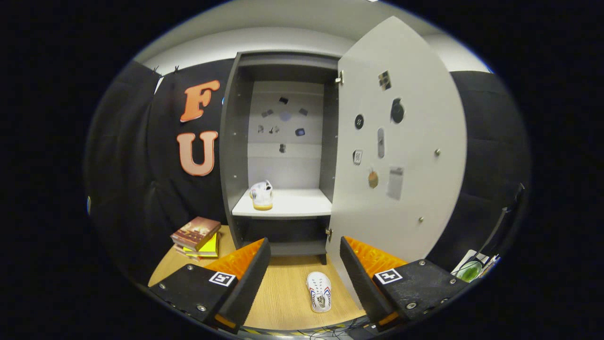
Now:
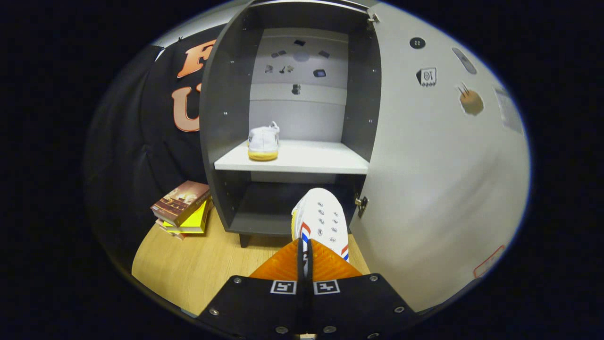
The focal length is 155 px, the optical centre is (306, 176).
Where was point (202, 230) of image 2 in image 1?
[216, 254]
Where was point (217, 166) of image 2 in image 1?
[233, 213]
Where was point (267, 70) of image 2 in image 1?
[259, 130]
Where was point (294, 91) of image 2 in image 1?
[281, 150]
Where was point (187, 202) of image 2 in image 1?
[202, 233]
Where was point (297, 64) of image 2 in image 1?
[282, 124]
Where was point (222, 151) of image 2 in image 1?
[234, 201]
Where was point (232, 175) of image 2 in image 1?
[240, 216]
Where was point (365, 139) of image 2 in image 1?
[331, 189]
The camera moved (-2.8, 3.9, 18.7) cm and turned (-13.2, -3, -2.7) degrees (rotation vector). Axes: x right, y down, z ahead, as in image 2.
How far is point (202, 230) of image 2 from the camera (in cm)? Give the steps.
Match in image 1: (216, 254)
Lens distortion: too large to triangulate
Estimated depth ≈ 39.6 cm
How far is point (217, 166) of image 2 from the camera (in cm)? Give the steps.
Match in image 1: (233, 213)
Lens distortion: too large to triangulate
Estimated depth ≈ 27.5 cm
